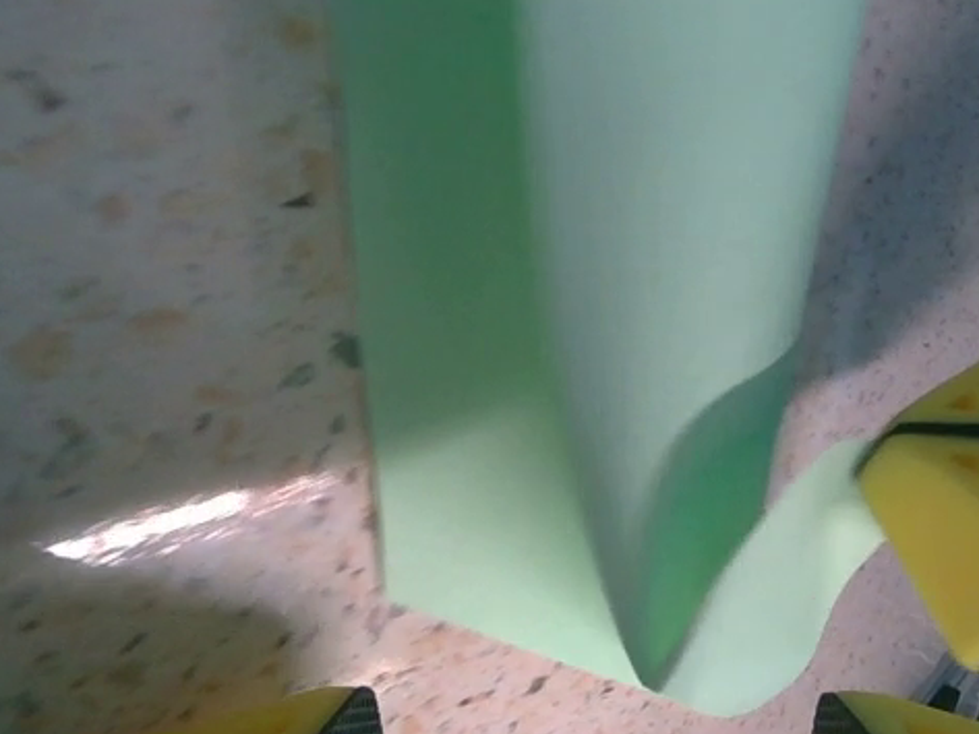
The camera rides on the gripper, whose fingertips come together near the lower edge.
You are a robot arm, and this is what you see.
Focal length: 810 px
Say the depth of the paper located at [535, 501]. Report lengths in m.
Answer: 0.111m.
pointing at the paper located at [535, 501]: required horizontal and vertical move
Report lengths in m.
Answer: Left: 0.008m, then up: 0.014m.
